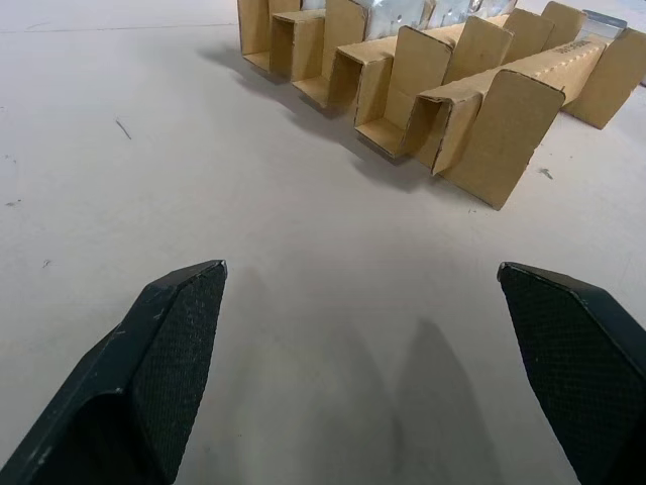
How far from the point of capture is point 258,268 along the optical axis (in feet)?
0.401

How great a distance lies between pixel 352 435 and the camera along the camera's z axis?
9.1cm

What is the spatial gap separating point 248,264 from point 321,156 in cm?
7.0

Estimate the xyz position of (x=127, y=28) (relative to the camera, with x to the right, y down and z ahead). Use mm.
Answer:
(-115, -125, 230)

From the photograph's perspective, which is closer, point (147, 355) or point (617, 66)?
point (147, 355)

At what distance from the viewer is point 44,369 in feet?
0.301

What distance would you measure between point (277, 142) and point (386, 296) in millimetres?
89

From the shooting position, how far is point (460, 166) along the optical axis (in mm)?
165

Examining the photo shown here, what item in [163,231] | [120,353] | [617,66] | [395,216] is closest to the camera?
[120,353]

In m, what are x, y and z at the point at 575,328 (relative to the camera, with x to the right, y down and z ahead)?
(0.046, 0.016, 0.072)

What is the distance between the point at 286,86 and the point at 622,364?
196mm

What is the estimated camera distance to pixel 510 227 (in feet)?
0.516

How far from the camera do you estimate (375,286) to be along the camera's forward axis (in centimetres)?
12.4

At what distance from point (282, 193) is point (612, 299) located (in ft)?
0.354

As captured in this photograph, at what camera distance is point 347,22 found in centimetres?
18.0

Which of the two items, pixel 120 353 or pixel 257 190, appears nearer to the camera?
pixel 120 353

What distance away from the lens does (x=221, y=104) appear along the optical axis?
19.0 cm

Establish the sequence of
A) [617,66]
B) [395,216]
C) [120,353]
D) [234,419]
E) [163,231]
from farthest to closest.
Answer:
1. [617,66]
2. [395,216]
3. [163,231]
4. [234,419]
5. [120,353]

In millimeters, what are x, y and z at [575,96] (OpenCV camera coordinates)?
(154, -89, 241)

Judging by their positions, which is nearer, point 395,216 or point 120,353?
point 120,353

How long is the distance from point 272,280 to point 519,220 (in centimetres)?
10.6

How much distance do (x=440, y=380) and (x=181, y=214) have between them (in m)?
0.096

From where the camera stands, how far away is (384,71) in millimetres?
169
